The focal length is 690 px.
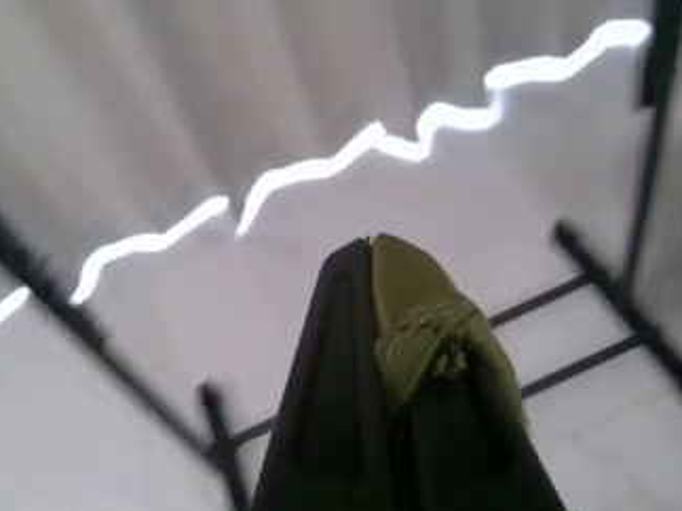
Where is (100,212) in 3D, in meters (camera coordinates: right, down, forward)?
(-0.517, -0.093, 1.461)

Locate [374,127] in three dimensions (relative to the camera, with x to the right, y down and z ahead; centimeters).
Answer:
(7.5, -28.4, 154.6)

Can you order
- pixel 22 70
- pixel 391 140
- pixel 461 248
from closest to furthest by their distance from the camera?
pixel 22 70
pixel 461 248
pixel 391 140

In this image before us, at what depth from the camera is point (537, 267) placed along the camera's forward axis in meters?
1.282

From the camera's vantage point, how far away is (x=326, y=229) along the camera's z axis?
1.454 m

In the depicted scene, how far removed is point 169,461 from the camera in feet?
3.928

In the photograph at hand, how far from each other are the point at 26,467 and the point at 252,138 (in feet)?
2.599

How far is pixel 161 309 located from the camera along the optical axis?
142.2cm

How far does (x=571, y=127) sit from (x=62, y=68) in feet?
3.341

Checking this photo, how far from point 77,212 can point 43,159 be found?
15.4 centimetres

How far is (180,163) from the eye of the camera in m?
1.430

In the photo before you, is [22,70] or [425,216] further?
[425,216]

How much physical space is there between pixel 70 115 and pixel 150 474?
678 millimetres

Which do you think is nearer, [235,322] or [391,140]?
[235,322]

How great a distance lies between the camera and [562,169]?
1411 mm

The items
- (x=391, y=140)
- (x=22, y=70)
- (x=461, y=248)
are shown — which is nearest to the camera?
(x=22, y=70)

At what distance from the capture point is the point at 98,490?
1.191 meters

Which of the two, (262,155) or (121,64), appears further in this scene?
(262,155)

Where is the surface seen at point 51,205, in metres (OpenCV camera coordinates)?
(-0.598, -0.102, 1.399)

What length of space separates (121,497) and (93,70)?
0.761 meters

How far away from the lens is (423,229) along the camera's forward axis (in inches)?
54.85

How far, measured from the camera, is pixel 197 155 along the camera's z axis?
4.599ft

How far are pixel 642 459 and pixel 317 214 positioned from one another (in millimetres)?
785
